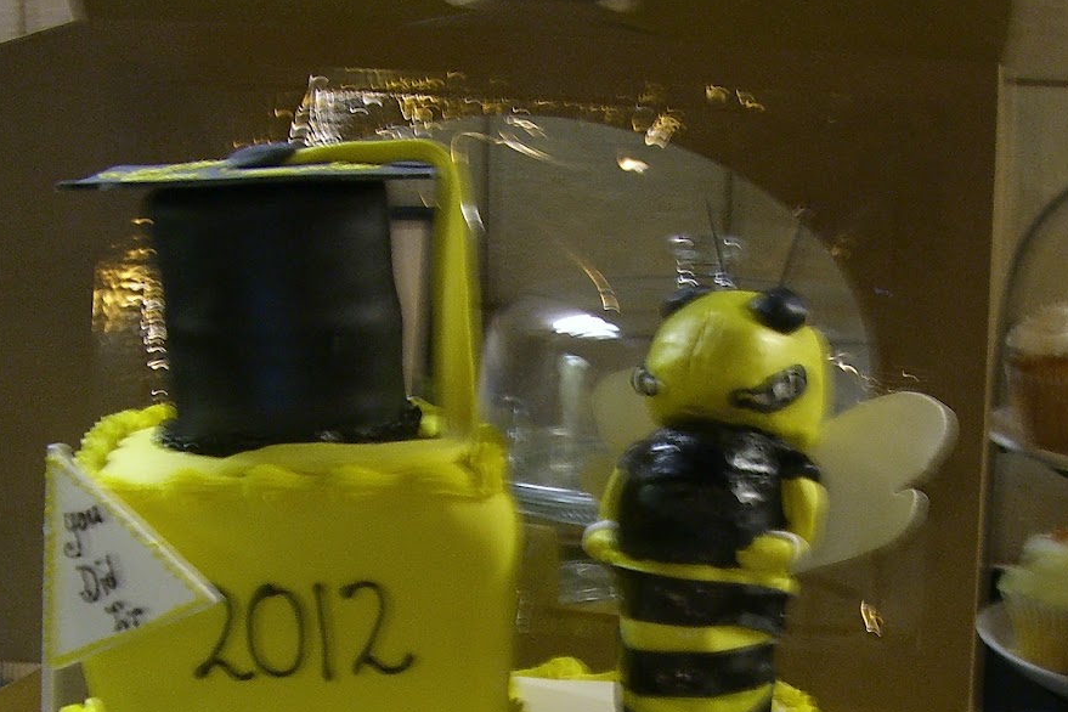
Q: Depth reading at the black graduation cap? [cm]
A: 80.5
